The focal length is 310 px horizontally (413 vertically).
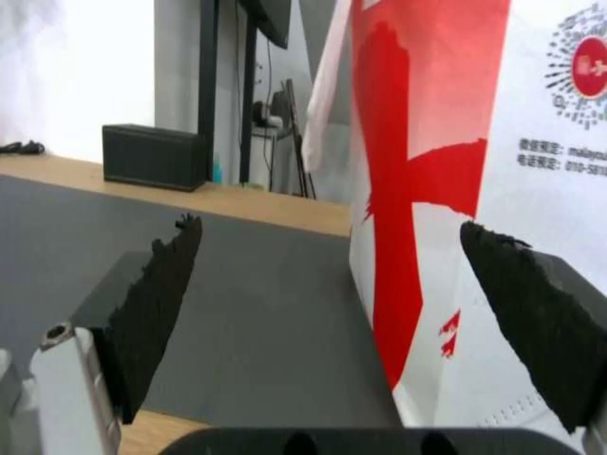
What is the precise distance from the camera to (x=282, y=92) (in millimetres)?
2653

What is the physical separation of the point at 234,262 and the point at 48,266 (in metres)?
0.220

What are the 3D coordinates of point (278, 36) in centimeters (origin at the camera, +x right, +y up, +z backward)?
(-12.5, 65.4, -140.5)

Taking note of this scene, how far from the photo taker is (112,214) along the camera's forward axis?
52.8cm

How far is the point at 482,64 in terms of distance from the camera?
6.69 inches

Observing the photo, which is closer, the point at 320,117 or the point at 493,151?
the point at 493,151

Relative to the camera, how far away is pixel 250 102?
1.449 metres

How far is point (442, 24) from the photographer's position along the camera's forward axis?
174 mm

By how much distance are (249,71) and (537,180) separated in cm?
139.5

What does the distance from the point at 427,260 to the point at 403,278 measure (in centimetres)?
2.1

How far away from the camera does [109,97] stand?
830mm

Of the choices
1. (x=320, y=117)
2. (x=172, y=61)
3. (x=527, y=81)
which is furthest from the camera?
(x=172, y=61)

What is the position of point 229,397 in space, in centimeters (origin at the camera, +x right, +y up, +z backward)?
(-6.1, -10.3, -24.6)

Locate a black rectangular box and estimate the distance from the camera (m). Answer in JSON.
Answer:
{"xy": [155, 156], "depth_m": 0.697}

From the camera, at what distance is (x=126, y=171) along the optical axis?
0.704 meters

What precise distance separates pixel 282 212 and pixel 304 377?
1.398ft

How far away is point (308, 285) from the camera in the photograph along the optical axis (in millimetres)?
417

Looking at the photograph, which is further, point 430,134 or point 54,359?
point 430,134
